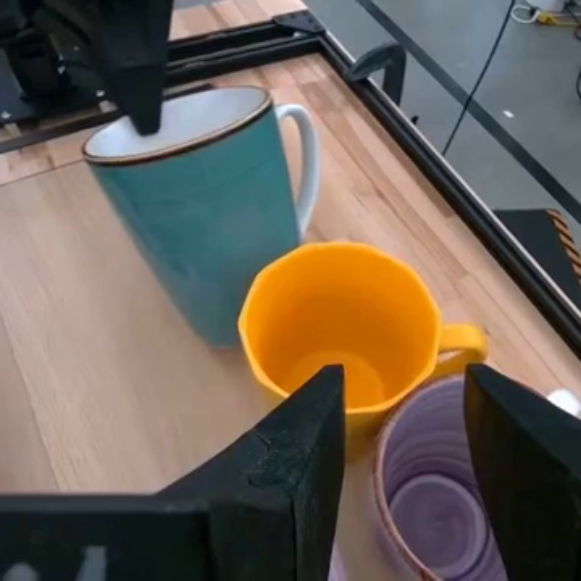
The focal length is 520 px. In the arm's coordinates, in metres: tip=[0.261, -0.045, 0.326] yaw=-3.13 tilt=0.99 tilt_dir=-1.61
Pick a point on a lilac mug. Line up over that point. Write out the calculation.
Lilac mug: pixel (438, 535)
Where the gripper would land: (371, 505)
Gap right in the picture ≈ 0.040 m
Gap up in the picture ≈ 0.007 m, ignoring height (the point only appears below the landing spot because of the viewpoint)
Picture right, in the arm's axes = (cos(yaw), sin(yaw)) = (cos(-3.13), sin(-3.13)) = (-1.000, -0.012)
Picture up, in the arm's axes = (-sin(yaw), cos(yaw)) = (0.012, -1.000)
Move = gap right × picture right + gap up × picture up = 0.040 × (-1.000, -0.012) + 0.007 × (0.012, -1.000) = (-0.040, -0.007) m
Goal = tip + move = (0.261, -0.045) + (-0.040, -0.007) = (0.221, -0.052) m
Length of the move = √((-0.040)² + (-0.007)²) = 0.041 m
Lined up before moving (within 0.02 m)? 0.041 ≥ 0.02, so no
